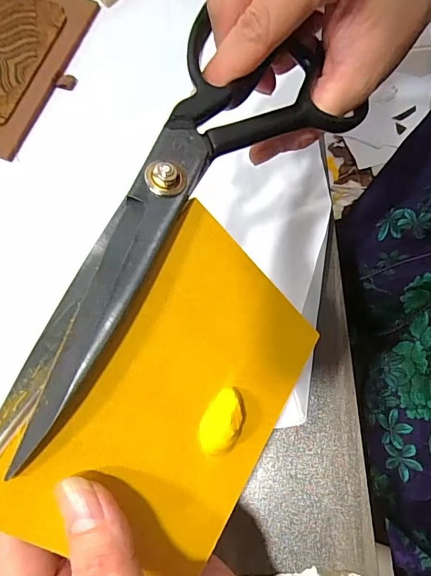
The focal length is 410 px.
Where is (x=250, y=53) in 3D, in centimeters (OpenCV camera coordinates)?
(1.6, -9.7, 18.6)

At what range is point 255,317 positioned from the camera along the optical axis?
0.643ft

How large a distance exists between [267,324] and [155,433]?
7.5 cm

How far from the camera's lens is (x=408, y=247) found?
0.33 m

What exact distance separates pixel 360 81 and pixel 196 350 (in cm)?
14.8

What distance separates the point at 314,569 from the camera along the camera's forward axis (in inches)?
9.41

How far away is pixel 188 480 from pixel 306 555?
137 millimetres

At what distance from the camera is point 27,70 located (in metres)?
0.37

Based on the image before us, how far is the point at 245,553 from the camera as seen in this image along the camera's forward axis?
0.25 meters

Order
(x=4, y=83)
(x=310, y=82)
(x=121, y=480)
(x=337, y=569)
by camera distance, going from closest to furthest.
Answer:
(x=121, y=480) < (x=310, y=82) < (x=337, y=569) < (x=4, y=83)

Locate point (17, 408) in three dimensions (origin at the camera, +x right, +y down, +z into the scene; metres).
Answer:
(-0.065, 0.040, 0.137)

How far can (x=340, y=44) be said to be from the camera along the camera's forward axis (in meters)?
0.20

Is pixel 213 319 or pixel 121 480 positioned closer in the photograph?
pixel 121 480

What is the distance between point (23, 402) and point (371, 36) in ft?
0.68

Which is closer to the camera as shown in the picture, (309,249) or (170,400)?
(170,400)

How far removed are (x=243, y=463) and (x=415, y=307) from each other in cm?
23.9

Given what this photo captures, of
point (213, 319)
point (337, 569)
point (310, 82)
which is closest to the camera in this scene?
point (213, 319)

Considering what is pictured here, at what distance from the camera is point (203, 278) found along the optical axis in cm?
17.9

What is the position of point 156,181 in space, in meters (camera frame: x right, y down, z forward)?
(-0.022, -0.040, 0.167)

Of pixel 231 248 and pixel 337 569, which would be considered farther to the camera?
pixel 337 569

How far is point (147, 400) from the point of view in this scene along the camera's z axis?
6.34 inches

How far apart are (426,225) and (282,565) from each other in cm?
25.8

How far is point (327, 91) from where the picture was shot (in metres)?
0.20
